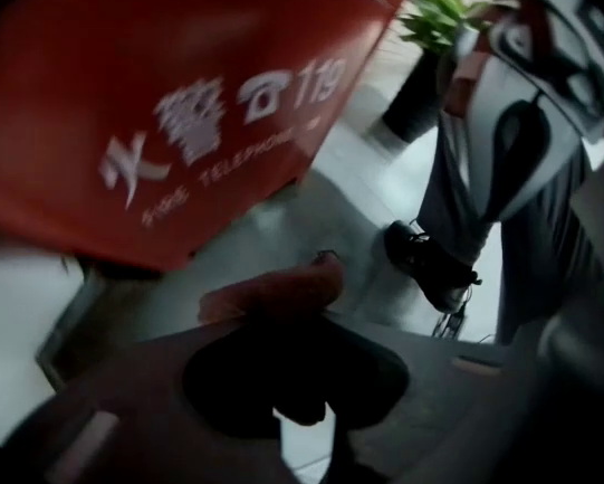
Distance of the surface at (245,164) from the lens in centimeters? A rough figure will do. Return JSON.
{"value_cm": 17}
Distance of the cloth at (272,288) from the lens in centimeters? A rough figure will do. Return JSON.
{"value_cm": 10}
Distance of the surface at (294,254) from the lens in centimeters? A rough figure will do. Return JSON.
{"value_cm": 33}
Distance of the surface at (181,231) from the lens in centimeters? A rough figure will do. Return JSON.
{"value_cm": 17}
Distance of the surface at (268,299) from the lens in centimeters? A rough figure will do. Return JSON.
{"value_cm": 9}
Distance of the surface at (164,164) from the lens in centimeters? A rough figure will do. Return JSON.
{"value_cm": 9}
